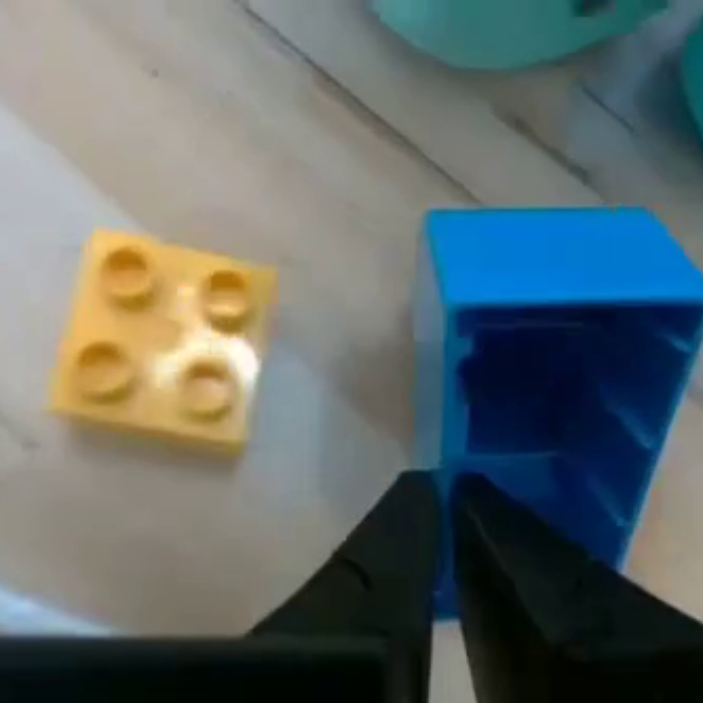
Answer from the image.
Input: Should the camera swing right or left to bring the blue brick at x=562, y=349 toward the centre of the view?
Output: right
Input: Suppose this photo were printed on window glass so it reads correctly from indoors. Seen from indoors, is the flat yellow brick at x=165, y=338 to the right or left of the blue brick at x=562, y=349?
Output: left
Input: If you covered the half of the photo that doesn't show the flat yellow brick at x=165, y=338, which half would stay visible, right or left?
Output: left
